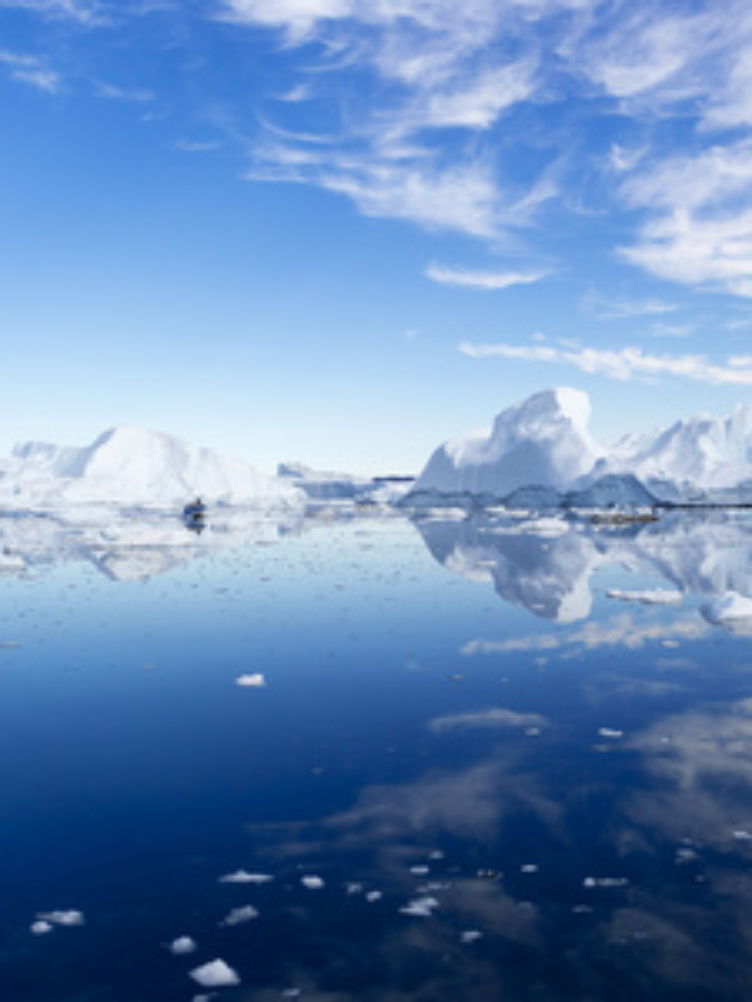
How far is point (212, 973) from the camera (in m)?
4.008
